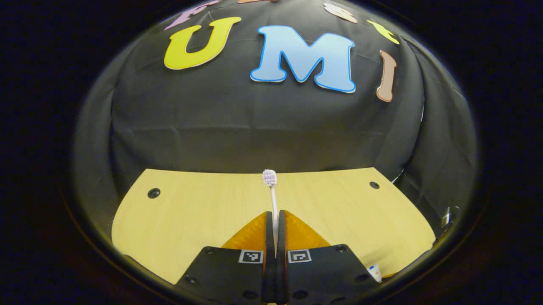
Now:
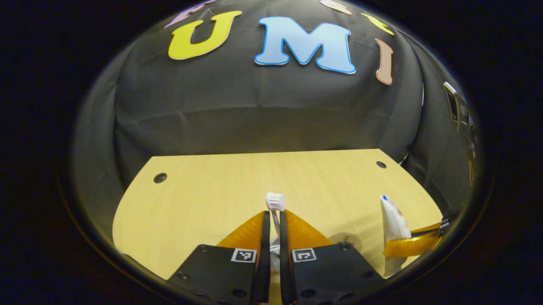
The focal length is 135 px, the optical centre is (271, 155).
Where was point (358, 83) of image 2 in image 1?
[356, 103]
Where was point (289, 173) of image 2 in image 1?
[280, 196]
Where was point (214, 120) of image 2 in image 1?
[207, 139]
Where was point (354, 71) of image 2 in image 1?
[353, 89]
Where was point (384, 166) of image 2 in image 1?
[377, 186]
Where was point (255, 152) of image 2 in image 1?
[248, 171]
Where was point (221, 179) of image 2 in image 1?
[213, 200]
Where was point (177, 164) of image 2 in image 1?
[170, 180]
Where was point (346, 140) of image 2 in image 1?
[340, 160]
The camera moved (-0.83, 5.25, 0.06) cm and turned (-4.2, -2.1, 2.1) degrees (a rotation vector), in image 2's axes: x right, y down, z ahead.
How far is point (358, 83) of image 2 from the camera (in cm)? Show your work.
In image 1: (356, 103)
Lens distortion: too large to triangulate
Depth by eye ≈ 42.1 cm
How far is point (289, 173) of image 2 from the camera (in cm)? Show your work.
In image 1: (280, 196)
Lens distortion: too large to triangulate
Depth by eye ≈ 43.1 cm
